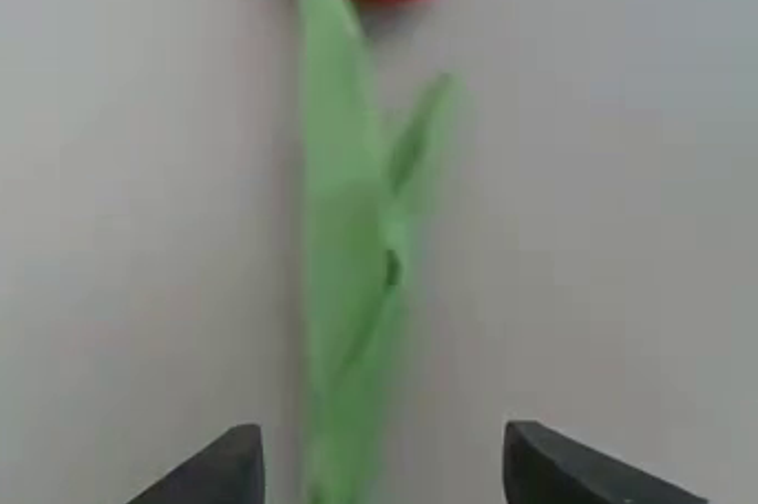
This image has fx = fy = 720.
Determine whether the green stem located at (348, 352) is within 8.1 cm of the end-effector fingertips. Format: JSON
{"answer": true}
